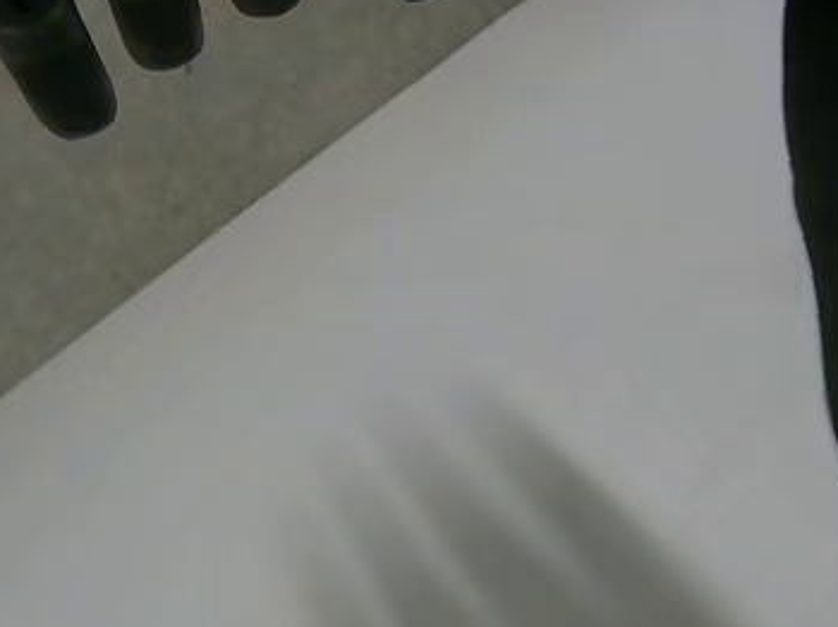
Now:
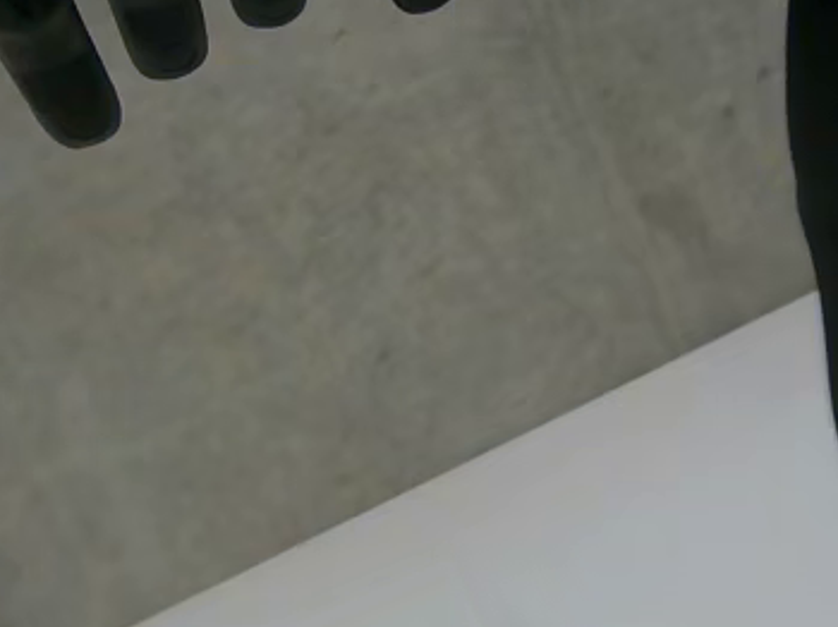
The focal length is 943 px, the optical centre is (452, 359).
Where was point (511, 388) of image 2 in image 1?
[331, 82]
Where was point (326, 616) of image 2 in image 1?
[202, 333]
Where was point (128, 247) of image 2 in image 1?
out of view
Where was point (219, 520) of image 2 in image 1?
[52, 279]
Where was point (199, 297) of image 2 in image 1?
out of view
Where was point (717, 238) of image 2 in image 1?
out of view
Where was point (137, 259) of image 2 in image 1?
out of view
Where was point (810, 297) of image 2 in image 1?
out of view
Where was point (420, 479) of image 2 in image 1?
[257, 195]
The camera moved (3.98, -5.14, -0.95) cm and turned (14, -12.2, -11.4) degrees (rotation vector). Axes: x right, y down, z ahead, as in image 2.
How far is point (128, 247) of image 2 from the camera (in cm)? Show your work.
Same point in image 1: out of view, so can't triangulate
Depth by eye: about 65.5 cm
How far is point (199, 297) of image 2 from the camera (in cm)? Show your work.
Same point in image 1: out of view, so can't triangulate
Depth by eye: about 66.7 cm
